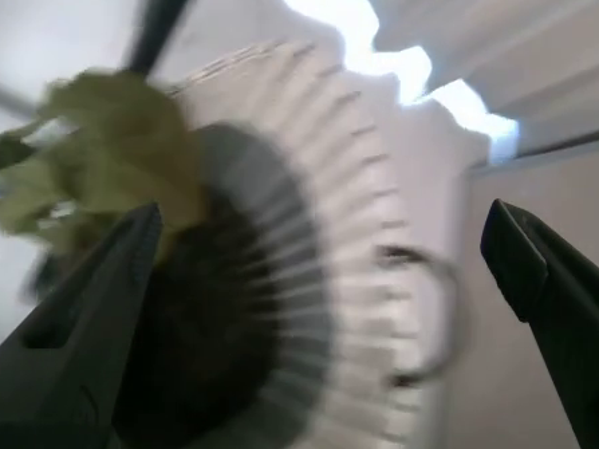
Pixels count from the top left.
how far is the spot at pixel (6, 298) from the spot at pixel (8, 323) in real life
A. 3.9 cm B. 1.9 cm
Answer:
A.
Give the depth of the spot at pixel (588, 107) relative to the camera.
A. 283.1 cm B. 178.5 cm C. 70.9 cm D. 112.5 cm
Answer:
D.
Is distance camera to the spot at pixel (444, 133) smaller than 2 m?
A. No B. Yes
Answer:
B.
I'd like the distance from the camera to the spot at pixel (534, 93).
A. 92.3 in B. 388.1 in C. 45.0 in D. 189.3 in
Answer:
C.
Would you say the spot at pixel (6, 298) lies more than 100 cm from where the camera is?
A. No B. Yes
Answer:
A.
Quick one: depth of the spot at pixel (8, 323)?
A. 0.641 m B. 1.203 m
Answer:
A.
